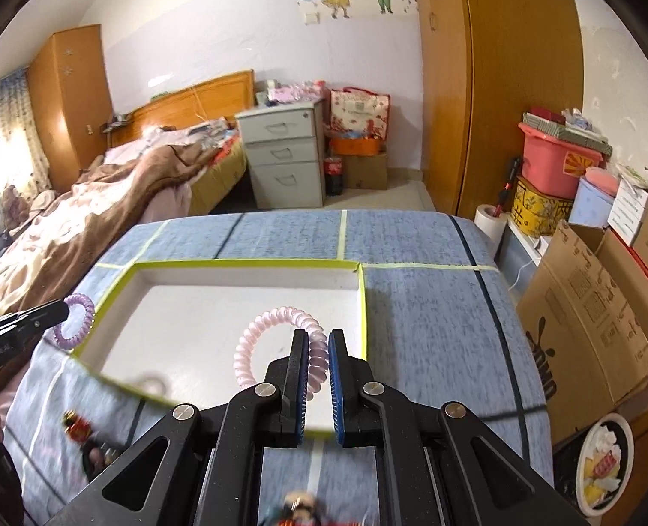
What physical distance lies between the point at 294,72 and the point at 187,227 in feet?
4.845

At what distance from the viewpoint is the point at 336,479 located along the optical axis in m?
0.125

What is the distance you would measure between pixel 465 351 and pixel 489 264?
12.9cm

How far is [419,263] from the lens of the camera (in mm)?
273

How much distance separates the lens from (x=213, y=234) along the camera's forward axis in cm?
35.3

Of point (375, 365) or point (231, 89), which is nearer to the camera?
point (375, 365)

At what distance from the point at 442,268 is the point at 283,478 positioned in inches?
9.68

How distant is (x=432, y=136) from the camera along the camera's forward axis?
1.200 m

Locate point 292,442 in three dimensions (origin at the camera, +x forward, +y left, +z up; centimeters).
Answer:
(5.9, 0.8, -4.9)

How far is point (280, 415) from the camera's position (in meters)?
0.065

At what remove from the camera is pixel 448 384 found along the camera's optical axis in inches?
6.62

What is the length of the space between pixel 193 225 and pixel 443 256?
0.362m

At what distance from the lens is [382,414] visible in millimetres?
62

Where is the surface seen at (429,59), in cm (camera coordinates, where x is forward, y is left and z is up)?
(98.6, -55.6, 106.0)

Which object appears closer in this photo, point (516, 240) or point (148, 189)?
point (148, 189)

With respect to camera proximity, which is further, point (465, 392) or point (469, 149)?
point (469, 149)

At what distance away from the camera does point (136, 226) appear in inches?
16.21
